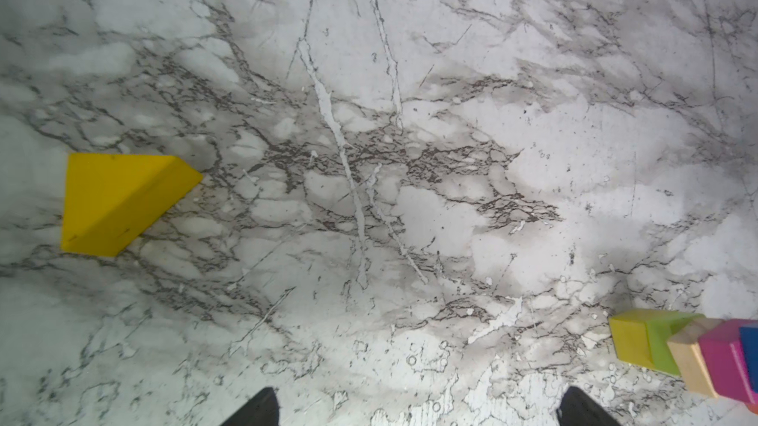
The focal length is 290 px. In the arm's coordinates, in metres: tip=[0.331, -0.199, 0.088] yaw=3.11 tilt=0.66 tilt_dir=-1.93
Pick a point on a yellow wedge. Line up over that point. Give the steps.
Yellow wedge: at (114, 200)
Going straight down, the gripper lands at: (380, 353)
Offset right in the picture: about -0.124 m
Offset up in the picture: about 0.073 m
Picture right, in the arm's axes = (cos(yaw), sin(yaw)) = (cos(3.11), sin(3.11)) = (-1.000, 0.032)
Picture up, in the arm's axes = (-sin(yaw), cos(yaw)) = (-0.032, -1.000)
Move = offset right * picture right + offset up * picture up = -0.124 * (-1.000, 0.032) + 0.073 * (-0.032, -1.000) = (0.122, -0.077) m
Goal = tip + move = (0.331, -0.199) + (0.122, -0.077) = (0.453, -0.276) m
Distance to move = sqrt(0.122^2 + (-0.077)^2) = 0.144 m
Lined up to begin with (within 0.02 m)? 0.144 >= 0.02, so no
